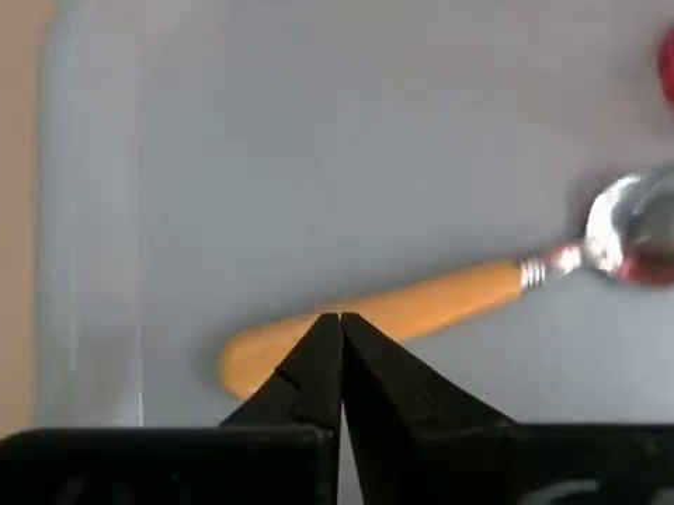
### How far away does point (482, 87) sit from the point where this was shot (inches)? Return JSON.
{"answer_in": 6.2}

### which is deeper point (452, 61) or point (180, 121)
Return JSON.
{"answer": "point (452, 61)"}

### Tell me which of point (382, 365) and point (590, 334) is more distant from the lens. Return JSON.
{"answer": "point (590, 334)"}

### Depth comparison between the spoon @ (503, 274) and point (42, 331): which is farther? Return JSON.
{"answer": "spoon @ (503, 274)"}

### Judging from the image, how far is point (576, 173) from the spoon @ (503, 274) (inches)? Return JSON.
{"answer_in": 1.9}

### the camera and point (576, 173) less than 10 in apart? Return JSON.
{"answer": true}

